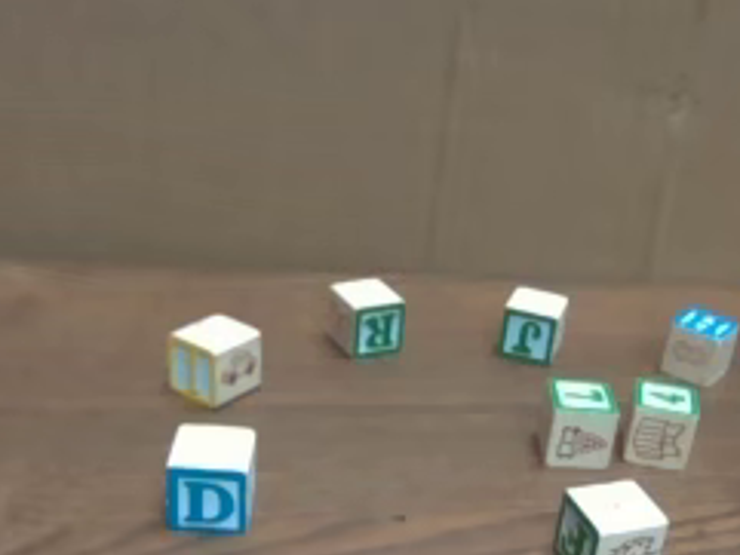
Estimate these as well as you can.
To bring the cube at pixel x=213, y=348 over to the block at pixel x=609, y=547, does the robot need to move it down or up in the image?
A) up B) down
B
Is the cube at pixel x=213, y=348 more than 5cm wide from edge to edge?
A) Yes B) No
B
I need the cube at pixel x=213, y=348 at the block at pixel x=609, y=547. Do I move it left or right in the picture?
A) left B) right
B
